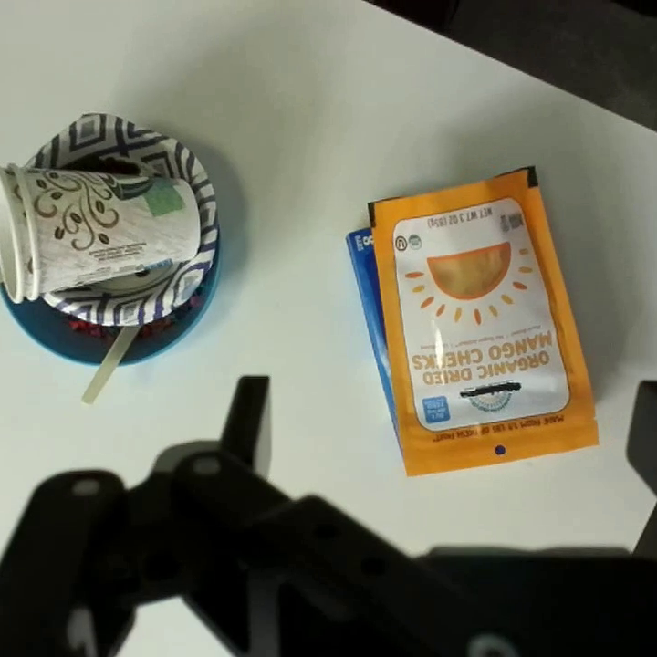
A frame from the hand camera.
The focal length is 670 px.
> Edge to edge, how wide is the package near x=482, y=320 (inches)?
5.4 in
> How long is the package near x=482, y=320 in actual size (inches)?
8.3 in
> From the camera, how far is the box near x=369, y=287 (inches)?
20.6 in
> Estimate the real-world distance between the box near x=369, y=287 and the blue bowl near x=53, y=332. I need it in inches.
9.5 in
